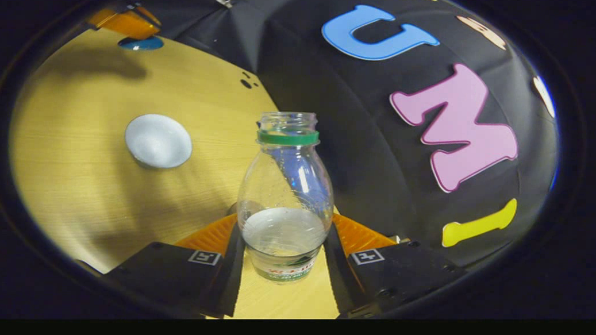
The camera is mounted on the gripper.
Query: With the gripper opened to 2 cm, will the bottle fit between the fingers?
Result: No.
